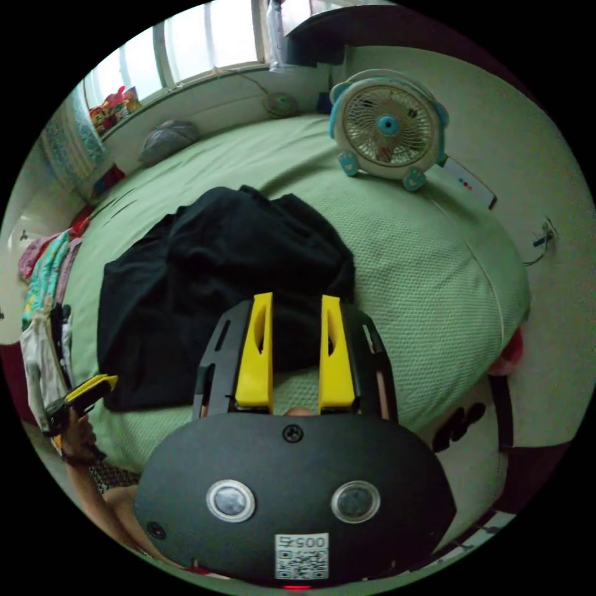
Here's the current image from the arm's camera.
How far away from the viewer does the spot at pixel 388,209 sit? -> It's 12 in away.
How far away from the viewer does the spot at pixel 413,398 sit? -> It's 7 in away.
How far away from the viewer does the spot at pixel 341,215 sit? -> It's 12 in away.
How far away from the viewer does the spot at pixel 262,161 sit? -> It's 17 in away.
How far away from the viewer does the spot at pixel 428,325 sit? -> It's 9 in away.
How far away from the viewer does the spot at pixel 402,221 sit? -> It's 11 in away.
